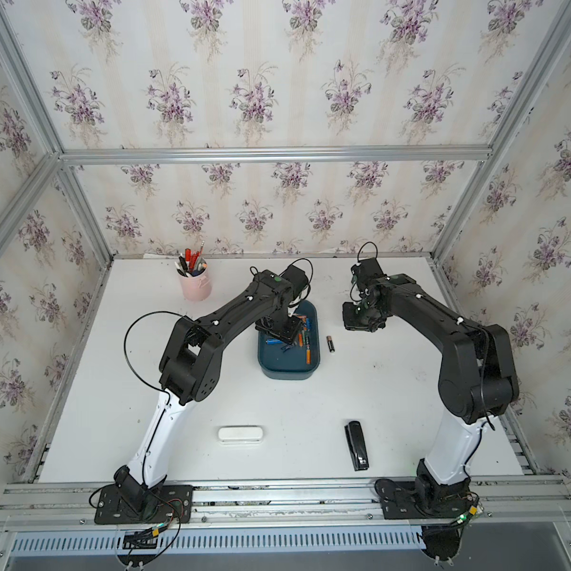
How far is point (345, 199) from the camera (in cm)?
111.3
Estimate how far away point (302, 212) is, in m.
1.148
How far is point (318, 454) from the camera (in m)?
0.823
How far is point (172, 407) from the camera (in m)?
0.605
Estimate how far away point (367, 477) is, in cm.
78.6
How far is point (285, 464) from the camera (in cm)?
81.5
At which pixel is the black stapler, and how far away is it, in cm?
(356, 440), 80.7 cm
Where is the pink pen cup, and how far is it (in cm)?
(199, 286), 103.9 cm
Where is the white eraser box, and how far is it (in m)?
(234, 434), 0.809 m
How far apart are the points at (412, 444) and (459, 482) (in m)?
0.192
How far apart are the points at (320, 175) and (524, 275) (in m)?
0.610
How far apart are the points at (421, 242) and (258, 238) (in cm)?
59.1
